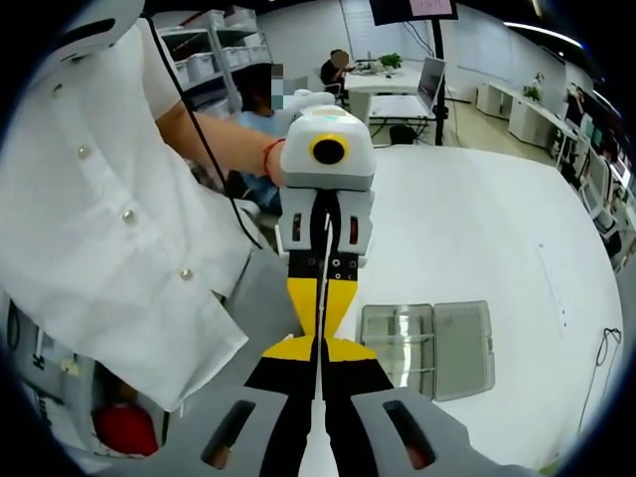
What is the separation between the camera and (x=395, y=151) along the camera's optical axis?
666 mm

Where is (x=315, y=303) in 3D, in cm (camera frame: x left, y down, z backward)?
(0.2, 4.1, -14.0)

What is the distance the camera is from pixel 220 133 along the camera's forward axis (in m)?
0.244

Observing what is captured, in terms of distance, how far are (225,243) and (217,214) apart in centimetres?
4.2

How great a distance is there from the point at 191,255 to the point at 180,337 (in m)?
0.090

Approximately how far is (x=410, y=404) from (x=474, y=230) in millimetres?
508

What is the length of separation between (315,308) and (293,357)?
0.056m

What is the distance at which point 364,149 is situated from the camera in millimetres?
136

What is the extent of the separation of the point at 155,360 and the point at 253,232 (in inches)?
9.49

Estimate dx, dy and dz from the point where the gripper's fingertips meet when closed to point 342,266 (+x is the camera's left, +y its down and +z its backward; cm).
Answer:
(-1.4, -4.4, -3.2)

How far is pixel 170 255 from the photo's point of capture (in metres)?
0.172

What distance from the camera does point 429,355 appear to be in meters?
0.262

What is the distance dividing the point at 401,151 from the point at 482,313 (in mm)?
596

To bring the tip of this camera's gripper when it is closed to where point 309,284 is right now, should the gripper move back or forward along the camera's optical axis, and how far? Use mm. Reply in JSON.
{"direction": "forward", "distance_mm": 20}

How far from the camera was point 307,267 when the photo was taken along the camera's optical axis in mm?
152

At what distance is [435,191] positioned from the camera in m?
0.507

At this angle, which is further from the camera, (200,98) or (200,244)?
(200,98)

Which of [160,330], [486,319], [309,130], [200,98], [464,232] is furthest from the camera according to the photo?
[200,98]

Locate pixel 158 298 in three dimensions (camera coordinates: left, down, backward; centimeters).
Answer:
(15.4, 5.3, -15.4)

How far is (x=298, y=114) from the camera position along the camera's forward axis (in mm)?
143

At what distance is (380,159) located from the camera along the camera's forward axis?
64.7cm

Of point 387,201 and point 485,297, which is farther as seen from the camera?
point 387,201

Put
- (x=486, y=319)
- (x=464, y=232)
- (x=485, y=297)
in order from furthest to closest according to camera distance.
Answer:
(x=464, y=232)
(x=485, y=297)
(x=486, y=319)

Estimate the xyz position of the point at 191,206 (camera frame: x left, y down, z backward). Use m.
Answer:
(0.149, -0.043, -0.211)

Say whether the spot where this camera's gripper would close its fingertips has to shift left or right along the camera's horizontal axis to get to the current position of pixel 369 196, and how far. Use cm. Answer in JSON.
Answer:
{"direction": "right", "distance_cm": 4.0}

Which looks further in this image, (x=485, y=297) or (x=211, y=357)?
(x=485, y=297)

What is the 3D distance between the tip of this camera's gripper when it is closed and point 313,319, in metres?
0.016
